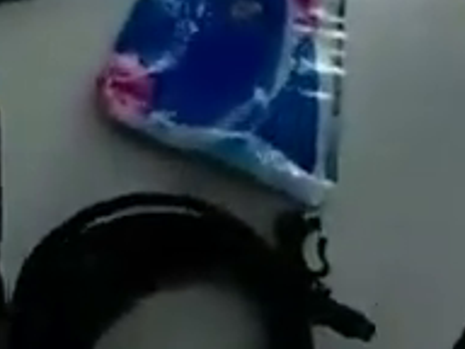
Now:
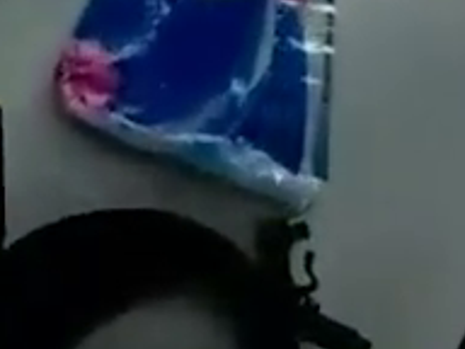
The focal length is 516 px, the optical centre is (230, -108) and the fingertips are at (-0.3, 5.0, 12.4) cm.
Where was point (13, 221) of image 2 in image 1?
[20, 218]
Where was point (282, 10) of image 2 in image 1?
[297, 35]
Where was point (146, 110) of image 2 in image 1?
[178, 114]
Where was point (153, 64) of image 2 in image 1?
[184, 76]
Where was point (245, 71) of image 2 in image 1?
[267, 82]
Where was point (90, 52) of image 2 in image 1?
[129, 64]
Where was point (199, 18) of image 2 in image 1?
[225, 37]
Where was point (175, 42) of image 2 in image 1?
[203, 57]
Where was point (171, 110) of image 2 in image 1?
[200, 115]
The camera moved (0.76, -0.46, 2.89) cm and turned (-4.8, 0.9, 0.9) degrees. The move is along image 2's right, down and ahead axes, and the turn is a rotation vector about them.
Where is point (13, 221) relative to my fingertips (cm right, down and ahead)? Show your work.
Match in image 1: (20, 218)
Lens distortion: too large to triangulate
Depth ≈ 13.1 cm
Right of the camera ≈ -7.1 cm
Down from the camera ≈ 10.6 cm
Offset = (right, down, depth) − fingertips = (-7.1, 10.6, 13.1) − (-0.3, 5.0, 12.4) = (-6.8, 5.6, 0.7) cm
Between the fingers? no
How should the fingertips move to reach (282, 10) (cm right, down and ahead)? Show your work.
Match in image 1: (297, 35)
Lens distortion: too large to triangulate
Depth ≈ 23.6 cm
Right of the camera = (x − centre x) × depth / focal length = (282 − 230) × 23.6 / 516 = 2.4 cm
Down from the camera = (y − centre y) × depth / focal length = (10 − (-108)) × 23.6 / 516 = 5.4 cm
Offset = (right, down, depth) − fingertips = (2.4, 5.4, 23.6) − (-0.3, 5.0, 12.4) = (2.7, 0.4, 11.2) cm
Between the fingers? no
